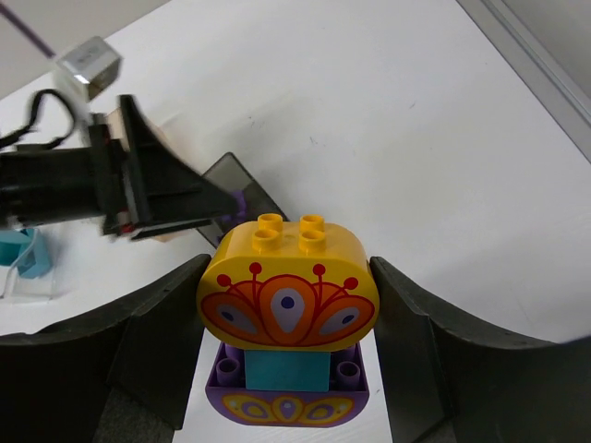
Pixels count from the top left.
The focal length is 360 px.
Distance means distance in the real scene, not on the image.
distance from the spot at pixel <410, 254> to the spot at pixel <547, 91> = 0.23 metres.
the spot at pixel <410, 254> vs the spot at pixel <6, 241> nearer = The spot at pixel <410, 254>.
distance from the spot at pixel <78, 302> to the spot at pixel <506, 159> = 0.53 metres.
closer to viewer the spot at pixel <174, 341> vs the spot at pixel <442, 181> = The spot at pixel <174, 341>.
